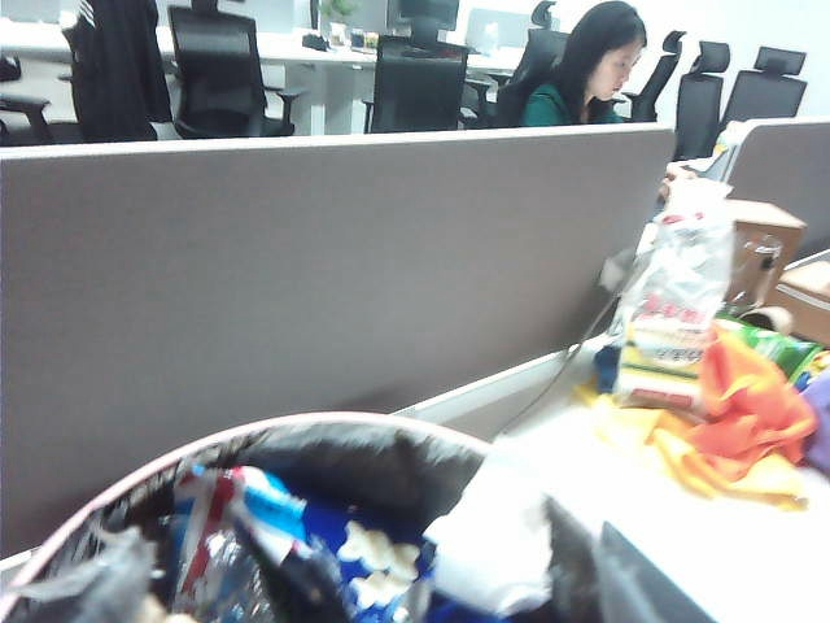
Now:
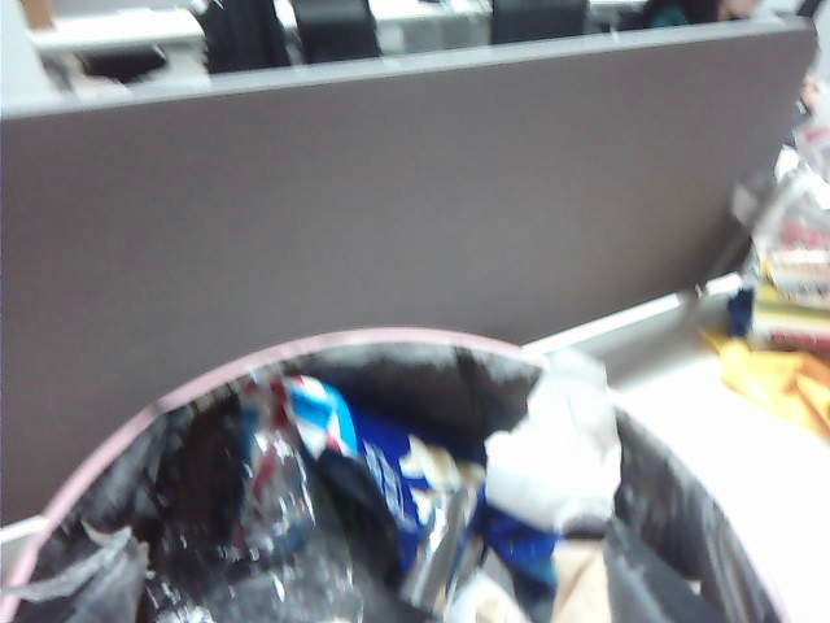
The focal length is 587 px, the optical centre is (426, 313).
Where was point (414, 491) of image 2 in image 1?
[356, 579]
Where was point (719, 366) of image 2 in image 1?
[590, 418]
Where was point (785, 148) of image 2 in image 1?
[647, 227]
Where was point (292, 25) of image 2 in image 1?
[170, 52]
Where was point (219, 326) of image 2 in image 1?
[113, 390]
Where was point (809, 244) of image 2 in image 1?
[666, 312]
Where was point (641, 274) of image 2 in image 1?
[525, 334]
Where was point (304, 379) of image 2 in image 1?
[240, 466]
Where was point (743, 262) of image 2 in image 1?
[609, 326]
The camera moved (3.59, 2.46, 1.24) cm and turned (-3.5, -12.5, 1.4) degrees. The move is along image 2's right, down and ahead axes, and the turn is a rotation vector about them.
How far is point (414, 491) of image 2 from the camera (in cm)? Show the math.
In image 1: (356, 579)
Lens distortion: small
Corrected for the turn = (356, 579) rotated by (3.5, 12.5, -1.4) degrees = (491, 537)
Disparity in x = 491 − 414 = 77 px
Pixels from centre = 491 − 426 = 65 px
Depth = (focal length × move right − pixels from centre × move ahead) ÷ disparity = (587 × 3.59 − 65 × 1.24) ÷ 77 = (2107.33 − 80.6) ÷ 77 = 2026.73 ÷ 77 = 26.3 cm
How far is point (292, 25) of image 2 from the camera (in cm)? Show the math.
In image 1: (170, 52)
Lens distortion: small
Corrected for the turn = (170, 52) rotated by (3.5, 12.5, -1.4) degrees = (300, 32)
Disparity in x = 300 − 292 = 8 px, too small to triangulate
Depth by eye ≈ 269.8 cm
